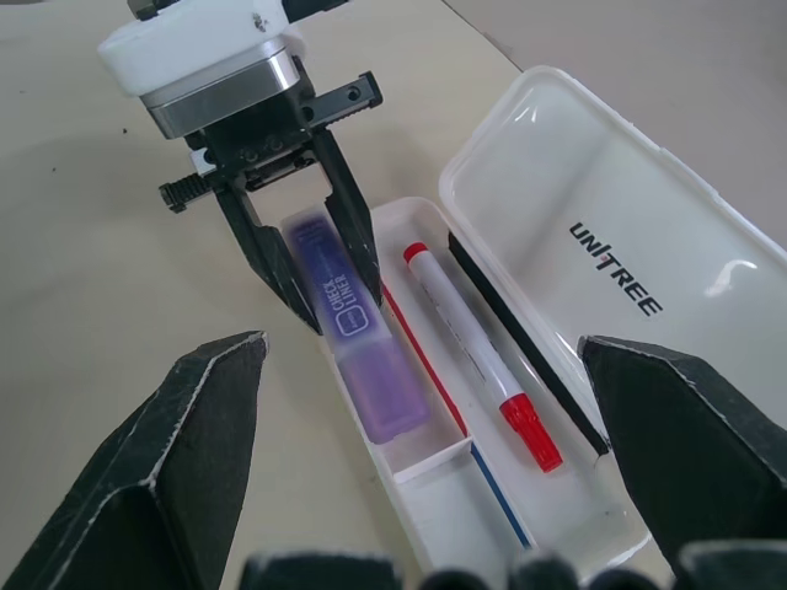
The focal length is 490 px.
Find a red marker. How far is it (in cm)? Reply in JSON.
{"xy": [504, 387], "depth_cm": 21.1}
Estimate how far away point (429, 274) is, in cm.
24.7
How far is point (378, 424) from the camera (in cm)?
19.0
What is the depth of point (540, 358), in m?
0.220
